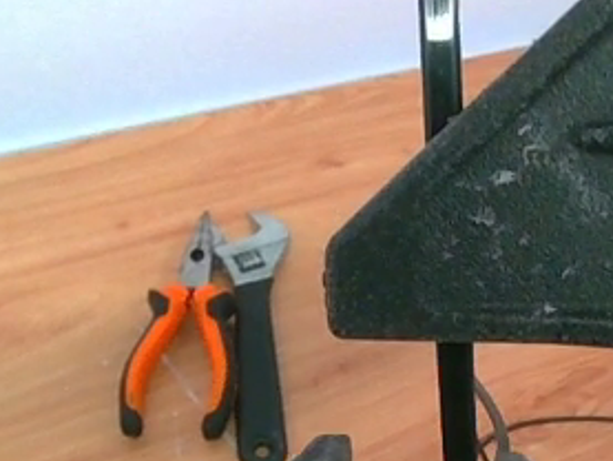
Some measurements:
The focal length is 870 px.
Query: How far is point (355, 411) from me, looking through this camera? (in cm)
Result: It's 44.8 cm away.
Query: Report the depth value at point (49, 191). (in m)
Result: Roughly 0.585 m from the viewpoint.
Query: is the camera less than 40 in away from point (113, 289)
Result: yes
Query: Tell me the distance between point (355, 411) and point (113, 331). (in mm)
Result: roughly 142 mm
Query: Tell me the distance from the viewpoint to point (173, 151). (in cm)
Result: 62.3 cm from the camera.
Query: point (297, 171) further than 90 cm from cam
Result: no
